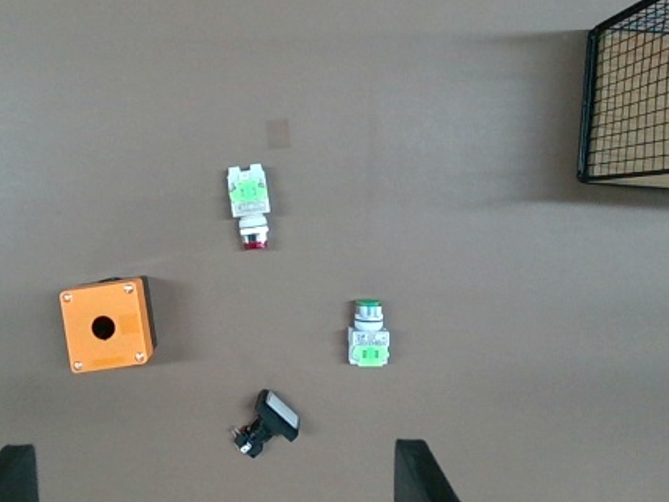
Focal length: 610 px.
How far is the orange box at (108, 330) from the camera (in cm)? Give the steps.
Physical size ≈ 7.9 cm
Opposite edges: (102, 281), (114, 367)
Apparent size = √((114 - 102)² + (367 - 281)²) = 87 px
Depth = focal length · physical size / apparent size = 610 · 7.9 / 87 = 55.4 cm
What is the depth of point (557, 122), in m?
0.618
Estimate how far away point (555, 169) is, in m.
0.619
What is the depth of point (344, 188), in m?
0.617
